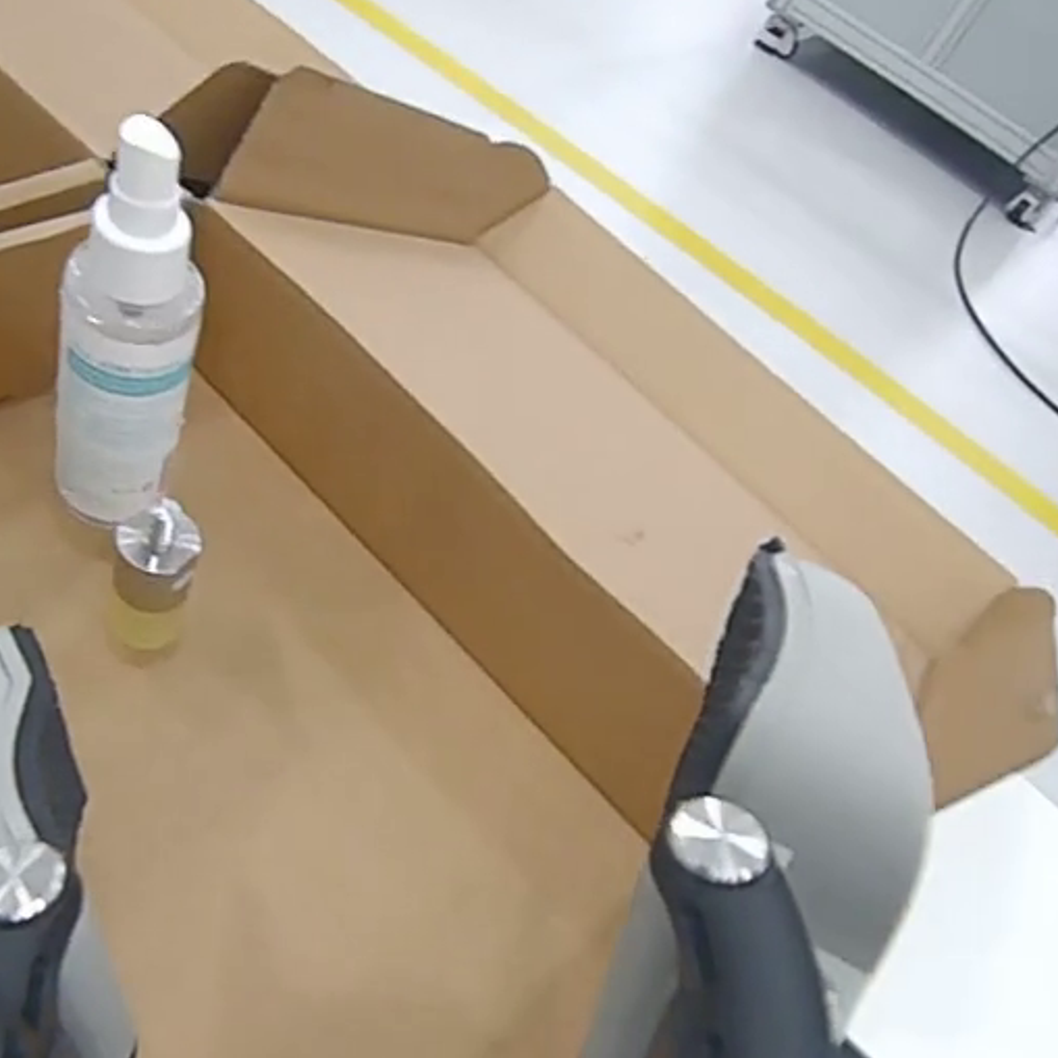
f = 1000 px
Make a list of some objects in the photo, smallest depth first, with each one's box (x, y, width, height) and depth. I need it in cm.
- clear spray bottle: [56, 116, 150, 410], 27.6 cm
- small metal-capped vial: [112, 499, 92, 154], 29.6 cm

